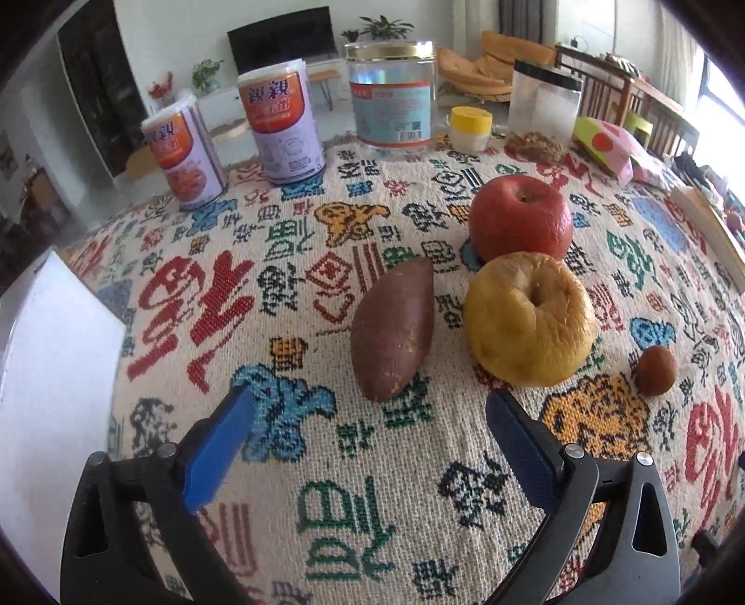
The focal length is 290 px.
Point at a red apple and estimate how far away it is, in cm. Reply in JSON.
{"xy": [518, 213], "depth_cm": 13.1}
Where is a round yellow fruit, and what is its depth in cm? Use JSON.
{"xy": [529, 316], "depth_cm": 10.0}
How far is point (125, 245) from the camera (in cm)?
24.8
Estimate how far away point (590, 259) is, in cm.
17.2
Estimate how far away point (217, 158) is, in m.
0.248
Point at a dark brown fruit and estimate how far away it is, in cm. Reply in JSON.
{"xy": [394, 318], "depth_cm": 12.0}
